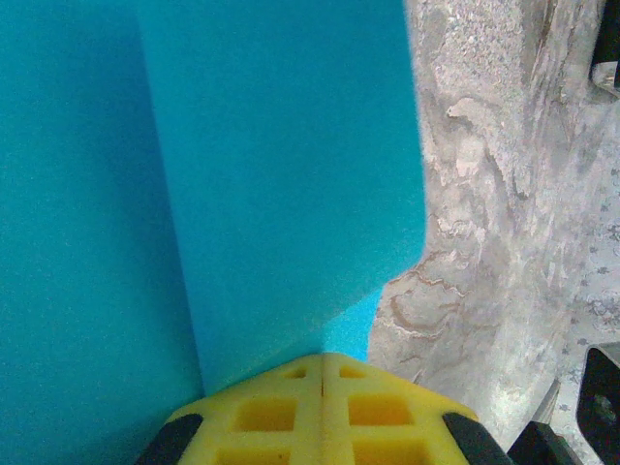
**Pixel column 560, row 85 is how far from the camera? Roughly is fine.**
It's about 20 cm away.

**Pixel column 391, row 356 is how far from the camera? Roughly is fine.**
It's about 13 cm away.

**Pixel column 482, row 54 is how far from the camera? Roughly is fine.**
It's about 13 cm away.

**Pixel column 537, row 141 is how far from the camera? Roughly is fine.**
It's about 20 cm away.

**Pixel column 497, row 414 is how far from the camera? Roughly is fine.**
It's about 29 cm away.

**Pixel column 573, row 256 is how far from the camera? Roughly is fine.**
It's about 39 cm away.

